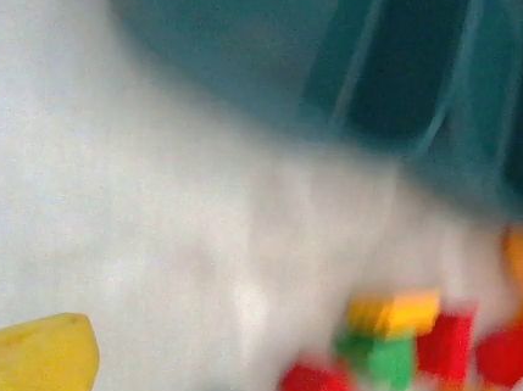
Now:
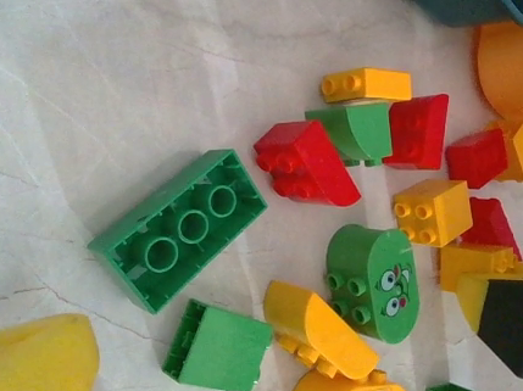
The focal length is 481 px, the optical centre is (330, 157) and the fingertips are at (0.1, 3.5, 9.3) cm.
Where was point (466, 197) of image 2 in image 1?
out of view
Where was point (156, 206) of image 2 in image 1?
out of view
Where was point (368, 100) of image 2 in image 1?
[392, 335]
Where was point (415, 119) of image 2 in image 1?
[441, 335]
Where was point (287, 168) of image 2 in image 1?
out of view
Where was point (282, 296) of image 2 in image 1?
out of view
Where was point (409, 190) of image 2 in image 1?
out of view
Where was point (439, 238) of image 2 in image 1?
out of view
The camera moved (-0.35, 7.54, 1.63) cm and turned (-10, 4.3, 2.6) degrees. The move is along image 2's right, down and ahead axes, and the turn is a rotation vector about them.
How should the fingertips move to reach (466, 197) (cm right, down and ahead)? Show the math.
Same point in image 1: out of view, so can't triangulate
Depth by eye ~ 30.9 cm
Right of the camera = (x - centre x) * depth / focal length = (466 - 330) * 30.9 / 481 = 8.7 cm
Down from the camera = (y - centre y) * depth / focal length = (197 - 157) * 30.9 / 481 = 2.6 cm
From the fingertips = (right, down, depth) - fingertips = (8.7, 2.6, 30.9) - (0.1, 3.5, 9.3) = (8.6, -0.9, 21.6) cm
If I closed now, would that point be between the fingertips? no
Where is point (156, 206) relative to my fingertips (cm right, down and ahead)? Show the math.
Same point in image 1: out of view, so can't triangulate
Depth by eye ~ 17.8 cm
Right of the camera = (x - centre x) * depth / focal length = (156 - 330) * 17.8 / 481 = -6.4 cm
Down from the camera = (y - centre y) * depth / focal length = (206 - 157) * 17.8 / 481 = 1.8 cm
From the fingertips = (right, down, depth) - fingertips = (-6.4, 1.8, 17.8) - (0.1, 3.5, 9.3) = (-6.5, -1.7, 8.5) cm
If I closed now, would that point be between the fingertips? no
